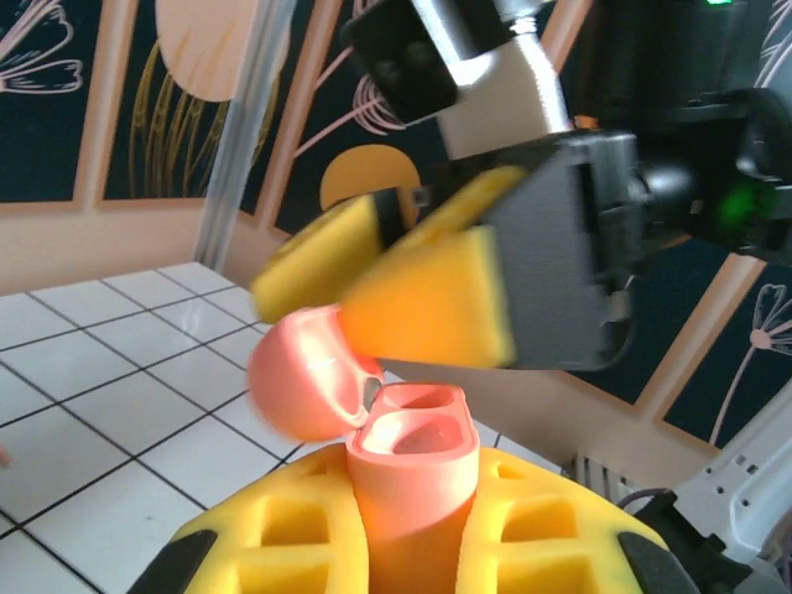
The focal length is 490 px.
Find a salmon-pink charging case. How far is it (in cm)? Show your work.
Pixel: (312, 389)
Endpoints: (275, 326), (349, 431)
Size in pixels = sqrt((349 - 275)^2 + (431 - 326)^2) = 128 px
Actual size ≈ 2.1 cm
Distance = focal length * actual size / size in pixels = 490 * 2.1 / 128 = 8.0 cm
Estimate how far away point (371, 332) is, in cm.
11.5
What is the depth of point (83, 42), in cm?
55.0
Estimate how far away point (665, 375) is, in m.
0.702
